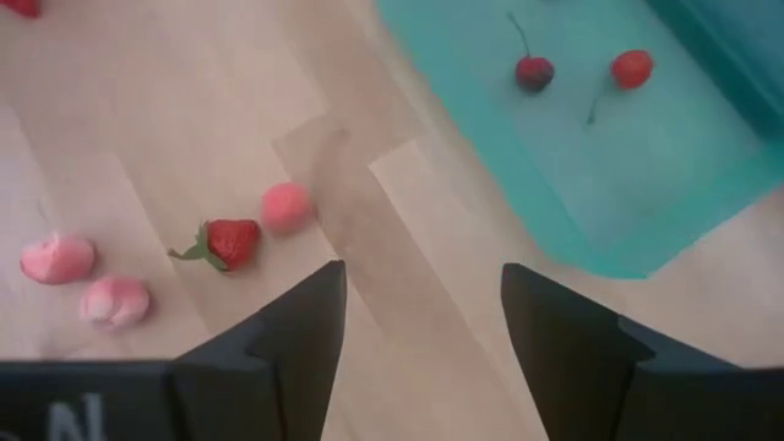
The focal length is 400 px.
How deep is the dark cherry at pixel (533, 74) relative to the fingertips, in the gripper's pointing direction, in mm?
roughly 186mm

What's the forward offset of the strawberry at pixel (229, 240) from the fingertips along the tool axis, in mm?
roughly 118mm

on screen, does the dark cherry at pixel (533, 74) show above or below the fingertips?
above

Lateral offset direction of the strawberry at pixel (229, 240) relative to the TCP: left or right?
left

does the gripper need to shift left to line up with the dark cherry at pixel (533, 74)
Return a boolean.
false

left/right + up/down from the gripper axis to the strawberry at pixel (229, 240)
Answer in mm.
left: 105mm; down: 38mm

